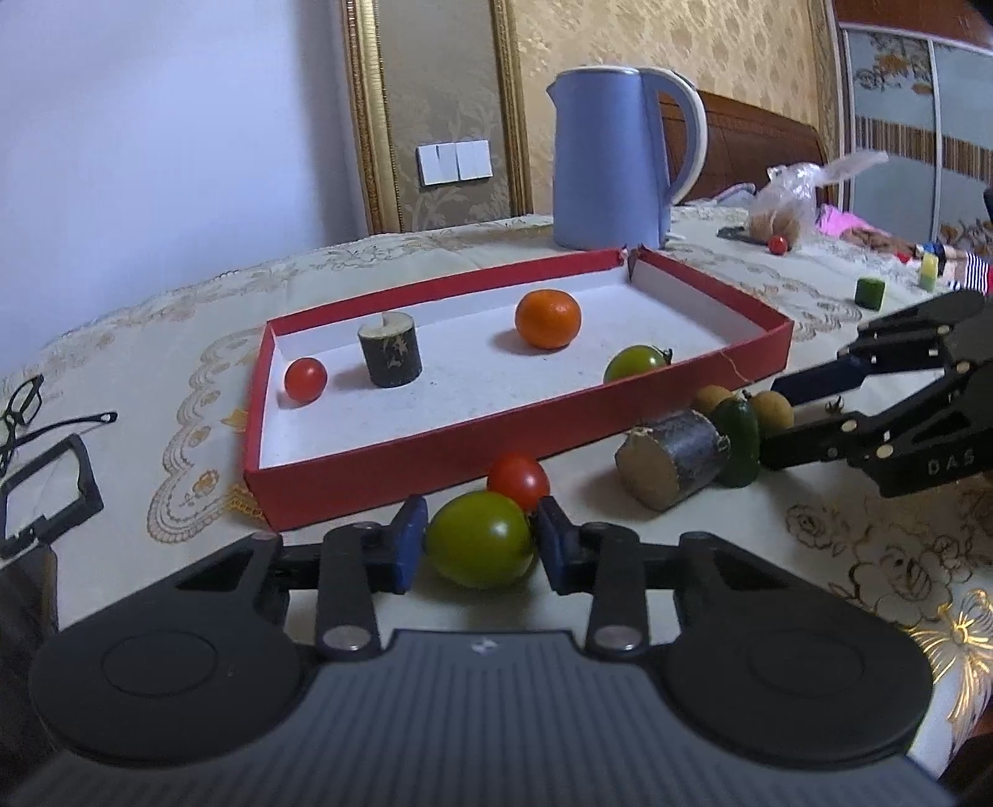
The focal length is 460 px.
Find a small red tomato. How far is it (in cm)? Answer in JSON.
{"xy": [305, 379], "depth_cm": 26.2}
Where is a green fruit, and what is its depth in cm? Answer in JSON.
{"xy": [477, 542], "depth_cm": 13.2}
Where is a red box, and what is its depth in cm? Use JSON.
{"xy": [625, 295], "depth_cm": 37.6}
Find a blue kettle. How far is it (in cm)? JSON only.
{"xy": [615, 194], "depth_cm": 48.3}
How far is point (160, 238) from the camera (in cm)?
74.6
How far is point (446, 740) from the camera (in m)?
0.042
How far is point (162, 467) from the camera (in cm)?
22.3
